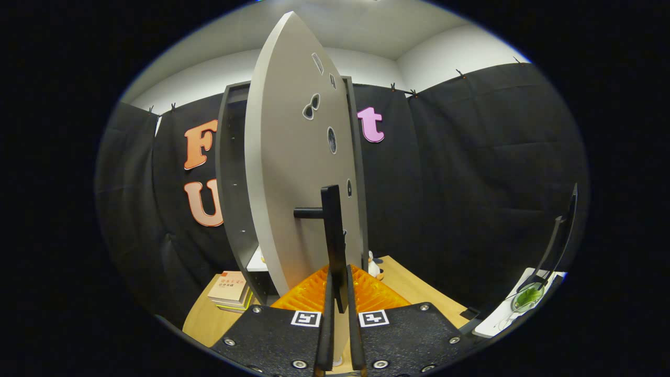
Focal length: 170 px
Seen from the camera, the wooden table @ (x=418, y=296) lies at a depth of 0.502 meters.
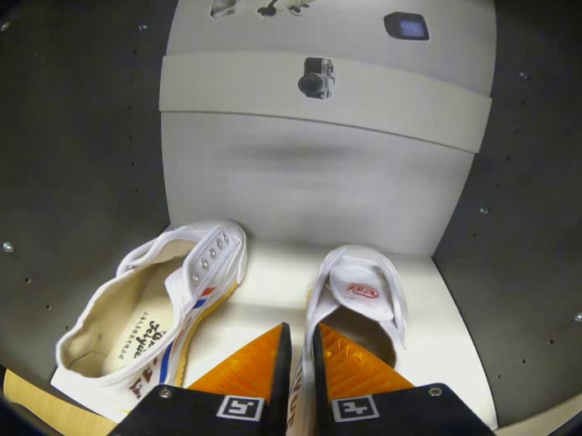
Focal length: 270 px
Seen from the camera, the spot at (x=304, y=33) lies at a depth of 0.195 meters.
